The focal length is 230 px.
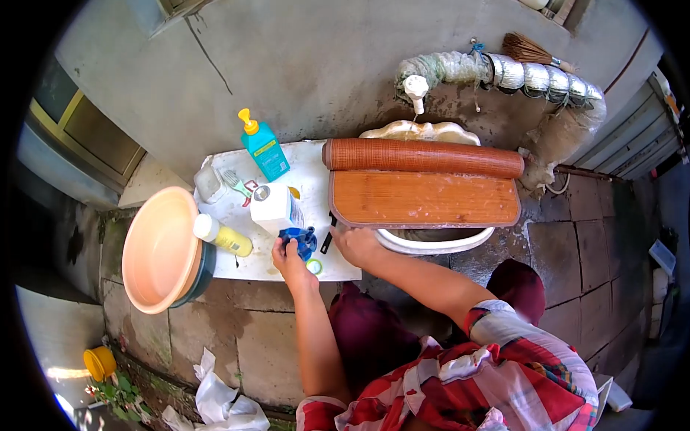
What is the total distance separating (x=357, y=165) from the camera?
0.582 m

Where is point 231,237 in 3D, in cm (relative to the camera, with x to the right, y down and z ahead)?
(-27.9, 5.1, 51.2)

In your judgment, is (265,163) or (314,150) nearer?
(265,163)

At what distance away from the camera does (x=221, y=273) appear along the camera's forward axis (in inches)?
23.65

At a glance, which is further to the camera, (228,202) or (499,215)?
(228,202)

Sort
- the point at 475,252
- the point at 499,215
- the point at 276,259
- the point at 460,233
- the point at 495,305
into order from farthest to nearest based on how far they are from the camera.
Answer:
the point at 475,252 > the point at 460,233 > the point at 499,215 > the point at 276,259 > the point at 495,305

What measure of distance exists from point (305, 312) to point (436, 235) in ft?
1.928

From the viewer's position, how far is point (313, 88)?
521mm

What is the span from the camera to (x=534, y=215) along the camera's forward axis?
98.4 cm

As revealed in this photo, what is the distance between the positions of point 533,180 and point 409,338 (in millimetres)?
795

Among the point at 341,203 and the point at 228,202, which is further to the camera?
the point at 228,202

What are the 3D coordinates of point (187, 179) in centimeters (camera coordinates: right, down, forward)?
(-75.4, -17.3, 89.3)

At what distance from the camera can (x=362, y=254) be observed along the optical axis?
46.2 centimetres

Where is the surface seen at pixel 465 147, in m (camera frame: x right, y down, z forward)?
(0.329, -0.191, 0.549)

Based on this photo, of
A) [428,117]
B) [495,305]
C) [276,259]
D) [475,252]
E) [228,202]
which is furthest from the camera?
[475,252]

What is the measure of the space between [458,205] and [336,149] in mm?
364

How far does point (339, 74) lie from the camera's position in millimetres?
477

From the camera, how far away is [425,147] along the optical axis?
0.555m

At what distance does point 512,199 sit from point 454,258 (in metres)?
0.445

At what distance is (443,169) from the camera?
57.0cm

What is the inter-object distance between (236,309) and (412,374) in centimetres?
95.2

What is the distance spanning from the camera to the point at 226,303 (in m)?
0.951

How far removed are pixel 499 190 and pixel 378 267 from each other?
1.578 feet
